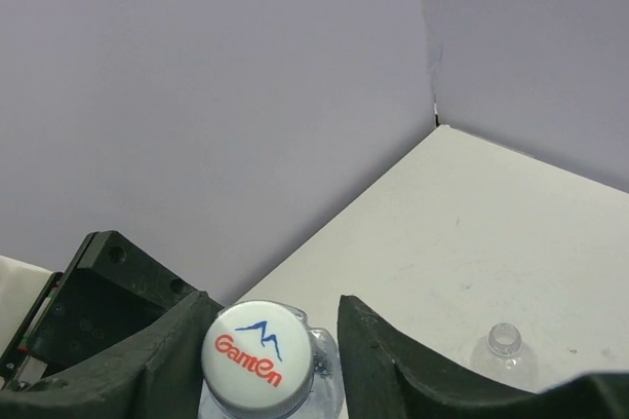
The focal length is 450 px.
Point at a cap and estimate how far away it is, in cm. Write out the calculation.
Location: (257, 353)
Edges: (202, 360), (312, 360)
Span in the image = 312 - 202 = 110 px
Actual span ≈ 2.9 cm
Depth = focal length · actual span / span in the image = 450 · 2.9 / 110 = 11.9 cm
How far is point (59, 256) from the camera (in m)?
0.59
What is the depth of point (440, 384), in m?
0.07
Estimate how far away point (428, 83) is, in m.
0.86
